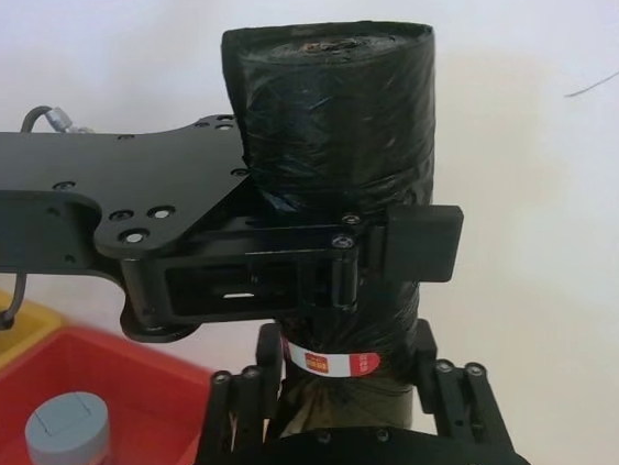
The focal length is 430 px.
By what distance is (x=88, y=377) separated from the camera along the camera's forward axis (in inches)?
15.44

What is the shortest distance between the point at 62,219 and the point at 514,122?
8.66 inches

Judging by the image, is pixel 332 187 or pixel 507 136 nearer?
pixel 332 187

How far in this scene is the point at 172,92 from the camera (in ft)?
0.938

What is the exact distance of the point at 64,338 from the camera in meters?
0.381

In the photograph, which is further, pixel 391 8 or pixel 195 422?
pixel 195 422

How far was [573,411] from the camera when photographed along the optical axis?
0.930 ft

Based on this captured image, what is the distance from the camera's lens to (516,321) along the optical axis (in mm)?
273

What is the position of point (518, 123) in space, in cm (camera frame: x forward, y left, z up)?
(23.1, -11.4, 5.9)

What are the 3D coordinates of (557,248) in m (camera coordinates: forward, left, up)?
(0.249, -0.147, -0.010)

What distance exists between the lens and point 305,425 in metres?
0.147

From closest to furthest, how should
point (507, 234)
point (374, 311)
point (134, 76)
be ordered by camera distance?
point (374, 311) → point (507, 234) → point (134, 76)

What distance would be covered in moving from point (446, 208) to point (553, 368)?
0.764 ft

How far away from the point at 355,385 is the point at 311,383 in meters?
0.015

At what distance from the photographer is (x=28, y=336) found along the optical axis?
39.9cm

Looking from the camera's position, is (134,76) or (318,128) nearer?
(318,128)

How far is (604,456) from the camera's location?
0.289 metres

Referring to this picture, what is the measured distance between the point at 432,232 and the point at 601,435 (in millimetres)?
283

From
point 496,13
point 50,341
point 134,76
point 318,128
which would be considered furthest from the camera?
point 50,341

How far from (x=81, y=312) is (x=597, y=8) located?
0.440 metres

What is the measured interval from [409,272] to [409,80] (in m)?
0.048

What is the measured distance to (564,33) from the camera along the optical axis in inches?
8.25

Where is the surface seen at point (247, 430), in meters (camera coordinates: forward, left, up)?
(0.127, 0.018, -0.059)
